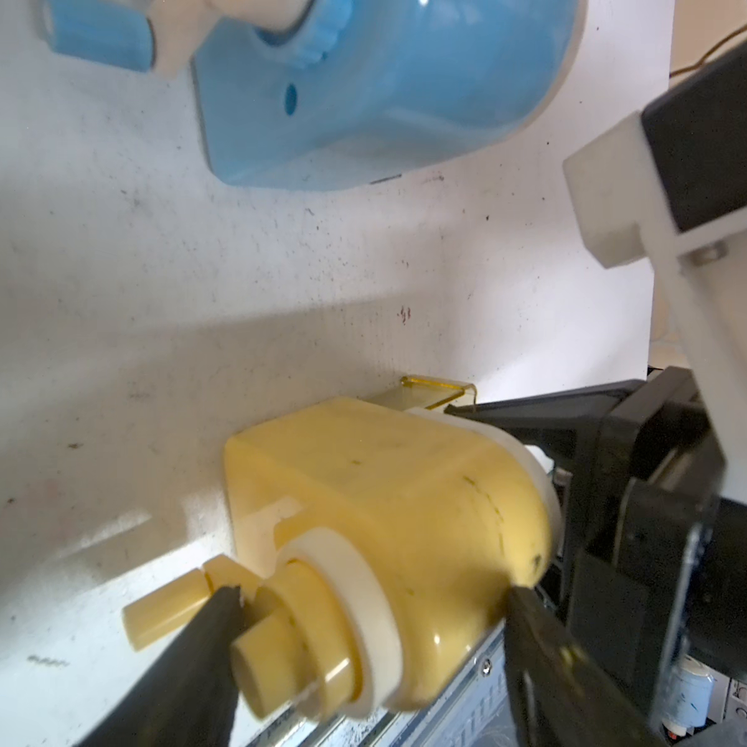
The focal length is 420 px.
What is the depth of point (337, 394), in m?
0.161
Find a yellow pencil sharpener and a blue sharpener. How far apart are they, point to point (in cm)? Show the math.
Yellow pencil sharpener: pixel (398, 490), depth ≈ 9.6 cm
Blue sharpener: pixel (380, 89), depth ≈ 7.2 cm
Offset across the image ≈ 7.1 cm
Depth offset = 9.6 - 7.2 = 2.4 cm
Total distance = √(offset across the image² + depth offset²) = √(7.1² + 2.4²) = 7.5 cm
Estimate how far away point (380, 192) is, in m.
0.163
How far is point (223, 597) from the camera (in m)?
0.089
